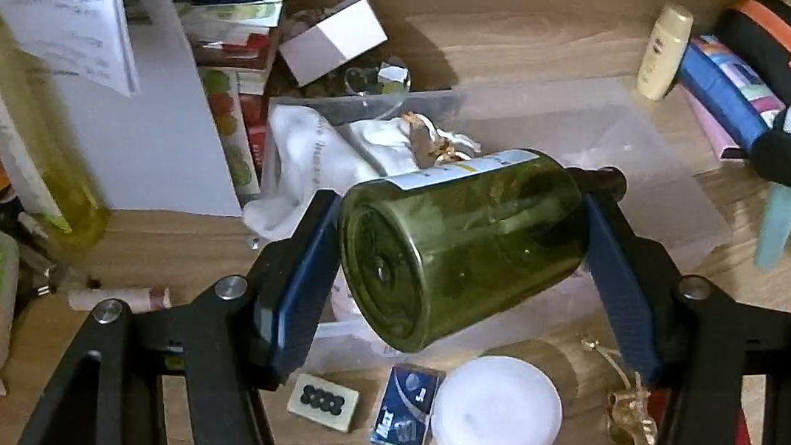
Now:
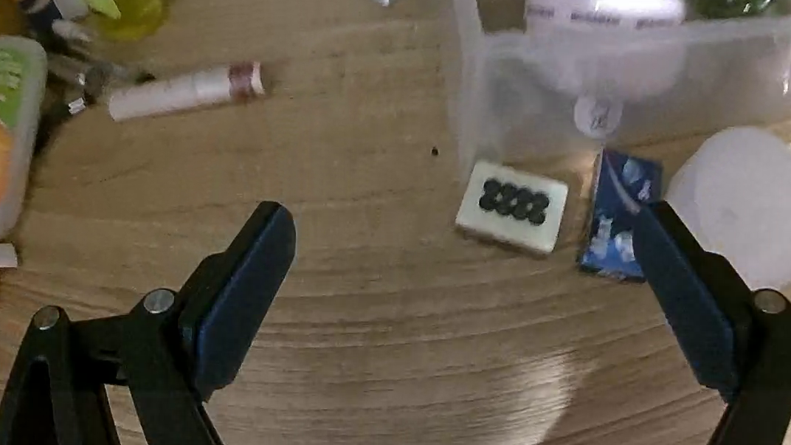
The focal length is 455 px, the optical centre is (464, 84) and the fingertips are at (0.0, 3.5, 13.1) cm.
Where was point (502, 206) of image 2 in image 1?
[314, 402]
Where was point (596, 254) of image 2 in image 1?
[380, 435]
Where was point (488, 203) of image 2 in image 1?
[305, 399]
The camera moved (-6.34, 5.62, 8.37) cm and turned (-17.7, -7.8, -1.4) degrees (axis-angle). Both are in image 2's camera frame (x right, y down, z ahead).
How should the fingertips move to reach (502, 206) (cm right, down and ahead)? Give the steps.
Same point in image 1: (314, 402)
Lens distortion: too large to triangulate
Depth by eye ≈ 14.4 cm
Right of the camera = (x - centre x) * depth / focal length = (502 - 464) * 14.4 / 455 = 1.2 cm
Down from the camera = (y - centre y) * depth / focal length = (206 - 84) * 14.4 / 455 = 3.9 cm
From the fingertips = (right, down, depth) - fingertips = (1.2, 3.9, 14.4) - (0.0, 3.5, 13.1) = (1.2, 0.4, 1.3) cm
Would closing now pinch that exact spot? maybe
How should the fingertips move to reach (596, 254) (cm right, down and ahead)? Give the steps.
Same point in image 1: (380, 435)
Lens distortion: too large to triangulate
Depth by eye ≈ 14.3 cm
Right of the camera ≈ 4.5 cm
Down from the camera ≈ 5.8 cm
From the fingertips = (right, down, depth) - fingertips = (4.5, 5.8, 14.3) - (0.0, 3.5, 13.1) = (4.5, 2.3, 1.2) cm
Would closing now pinch that exact spot? no
